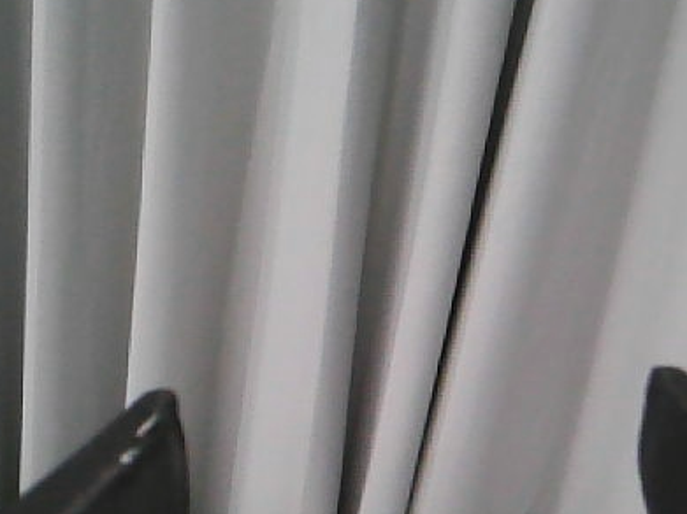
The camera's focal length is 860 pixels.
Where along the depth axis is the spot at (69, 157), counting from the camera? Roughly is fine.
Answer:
Around 70 centimeters.
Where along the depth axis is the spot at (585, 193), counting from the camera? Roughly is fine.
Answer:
Around 64 centimeters.
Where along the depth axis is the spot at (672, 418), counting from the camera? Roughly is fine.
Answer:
Around 10 centimeters.
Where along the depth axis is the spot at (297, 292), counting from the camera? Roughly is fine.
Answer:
Around 67 centimeters.
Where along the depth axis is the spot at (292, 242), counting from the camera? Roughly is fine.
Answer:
Around 66 centimeters.
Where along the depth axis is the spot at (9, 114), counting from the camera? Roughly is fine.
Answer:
Around 71 centimeters.
